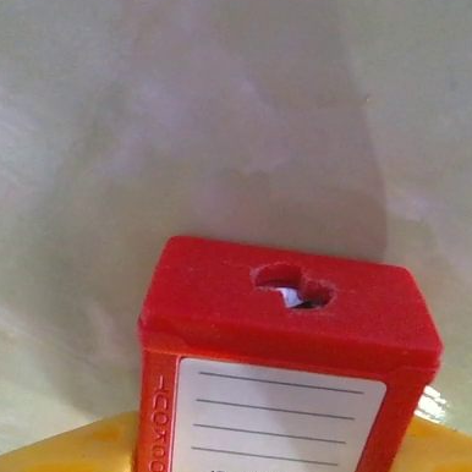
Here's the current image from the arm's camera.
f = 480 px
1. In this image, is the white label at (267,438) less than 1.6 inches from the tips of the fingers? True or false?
true
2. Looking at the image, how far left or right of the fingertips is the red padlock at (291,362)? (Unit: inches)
right 0.2 inches
